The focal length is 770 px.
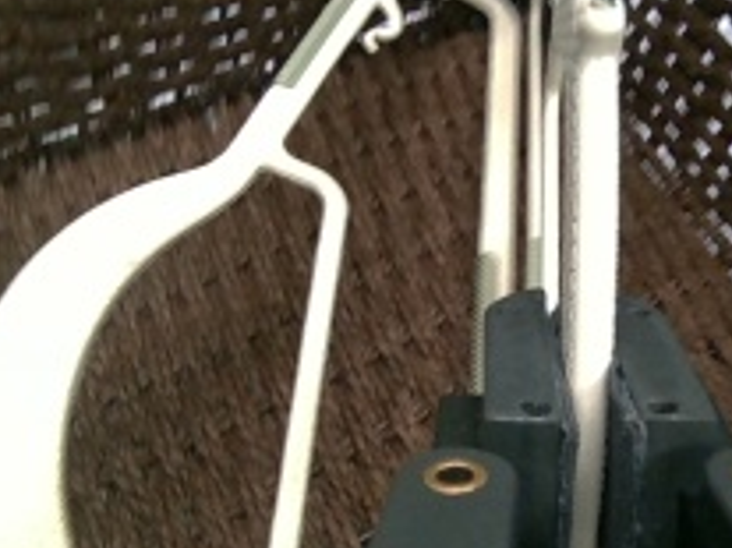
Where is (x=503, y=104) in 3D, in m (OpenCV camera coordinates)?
(0.054, -0.065, 0.293)

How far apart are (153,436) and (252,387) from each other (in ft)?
0.103

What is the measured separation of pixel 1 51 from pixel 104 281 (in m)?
0.134

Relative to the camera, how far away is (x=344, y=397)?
23.8 centimetres

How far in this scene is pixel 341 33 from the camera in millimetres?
297

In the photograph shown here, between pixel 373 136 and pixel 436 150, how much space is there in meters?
0.025

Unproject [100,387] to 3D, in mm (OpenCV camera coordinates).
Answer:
(-80, 35, 249)

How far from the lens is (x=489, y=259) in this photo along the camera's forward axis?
0.257 m

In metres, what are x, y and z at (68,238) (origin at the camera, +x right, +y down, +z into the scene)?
(-0.063, -0.007, 0.178)

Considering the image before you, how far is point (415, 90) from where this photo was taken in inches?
12.04

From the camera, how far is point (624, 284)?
249 millimetres

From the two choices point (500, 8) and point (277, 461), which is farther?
point (500, 8)

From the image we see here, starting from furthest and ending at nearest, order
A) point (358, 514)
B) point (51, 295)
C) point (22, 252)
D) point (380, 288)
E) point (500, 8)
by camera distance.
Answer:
point (500, 8) > point (22, 252) > point (380, 288) > point (358, 514) > point (51, 295)

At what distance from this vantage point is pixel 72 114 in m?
0.294

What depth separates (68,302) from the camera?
17.1 cm

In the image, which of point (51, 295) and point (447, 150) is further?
point (447, 150)

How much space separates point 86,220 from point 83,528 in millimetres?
94

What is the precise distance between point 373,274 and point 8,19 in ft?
0.454

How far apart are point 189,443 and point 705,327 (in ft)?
0.541

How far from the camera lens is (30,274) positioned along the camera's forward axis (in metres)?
0.172

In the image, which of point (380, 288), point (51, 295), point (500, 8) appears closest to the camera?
point (51, 295)

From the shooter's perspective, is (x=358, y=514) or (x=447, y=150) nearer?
(x=358, y=514)

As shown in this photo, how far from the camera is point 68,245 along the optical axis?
0.582 ft
